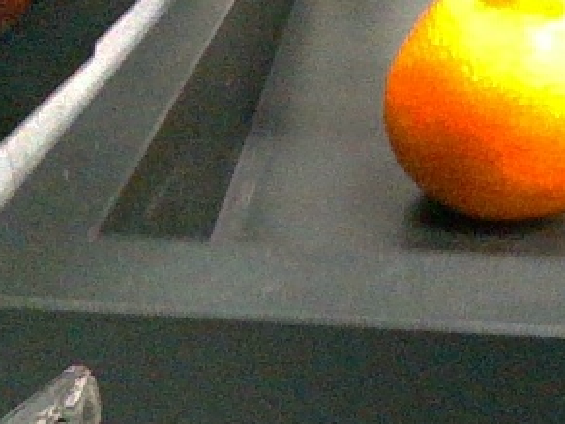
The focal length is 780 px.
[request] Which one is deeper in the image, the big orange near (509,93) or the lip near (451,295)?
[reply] the big orange
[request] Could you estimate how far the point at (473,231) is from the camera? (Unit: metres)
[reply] ~0.279 m
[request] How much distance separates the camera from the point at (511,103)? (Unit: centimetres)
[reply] ~24.1 cm
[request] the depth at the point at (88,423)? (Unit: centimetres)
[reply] ~9.9 cm
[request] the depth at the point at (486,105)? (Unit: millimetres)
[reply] ~244 mm
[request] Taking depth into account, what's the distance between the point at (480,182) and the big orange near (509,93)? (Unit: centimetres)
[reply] ~3.3 cm
